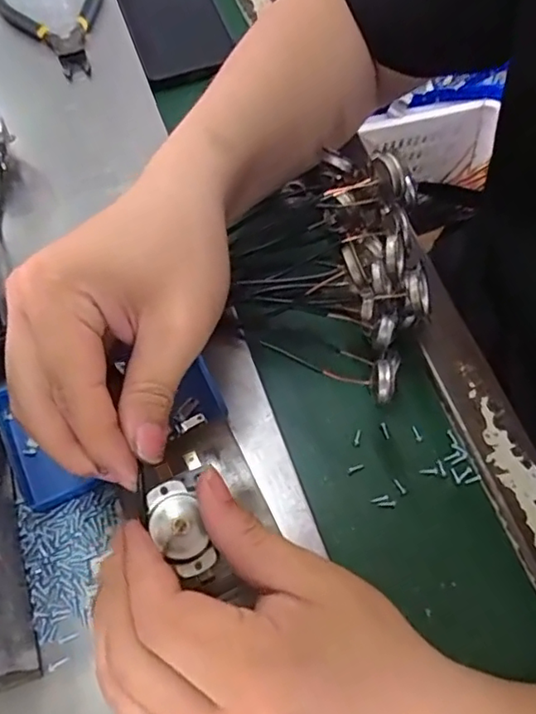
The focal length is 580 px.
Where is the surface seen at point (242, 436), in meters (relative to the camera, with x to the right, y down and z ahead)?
(-0.014, 0.045, 0.328)

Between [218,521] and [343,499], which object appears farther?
[343,499]

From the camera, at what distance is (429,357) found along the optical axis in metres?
0.364

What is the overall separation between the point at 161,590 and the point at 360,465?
0.564 ft

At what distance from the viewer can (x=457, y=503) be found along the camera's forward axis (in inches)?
12.93

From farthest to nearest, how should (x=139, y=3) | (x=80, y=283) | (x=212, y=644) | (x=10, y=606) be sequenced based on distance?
1. (x=139, y=3)
2. (x=10, y=606)
3. (x=80, y=283)
4. (x=212, y=644)

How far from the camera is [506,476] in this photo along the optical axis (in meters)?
0.334

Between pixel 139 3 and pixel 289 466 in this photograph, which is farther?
pixel 139 3

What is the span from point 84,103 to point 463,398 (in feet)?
1.150

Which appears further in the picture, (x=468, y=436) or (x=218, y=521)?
(x=468, y=436)

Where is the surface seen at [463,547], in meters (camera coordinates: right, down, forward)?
(0.107, 0.105, 0.318)

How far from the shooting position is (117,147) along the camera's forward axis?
0.455m

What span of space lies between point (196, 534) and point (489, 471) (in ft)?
0.637

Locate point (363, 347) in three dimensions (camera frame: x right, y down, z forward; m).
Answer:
(0.063, -0.006, 0.387)

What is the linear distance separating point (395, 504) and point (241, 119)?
0.222 metres

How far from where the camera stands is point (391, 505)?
32.6cm

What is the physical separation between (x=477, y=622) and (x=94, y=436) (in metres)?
0.225

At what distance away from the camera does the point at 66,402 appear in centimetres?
21.0

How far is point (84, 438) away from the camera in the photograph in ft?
0.694

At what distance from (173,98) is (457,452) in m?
0.349

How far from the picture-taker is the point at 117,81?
457mm

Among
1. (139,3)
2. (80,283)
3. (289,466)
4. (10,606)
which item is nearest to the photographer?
(80,283)

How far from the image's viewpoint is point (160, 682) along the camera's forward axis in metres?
0.181
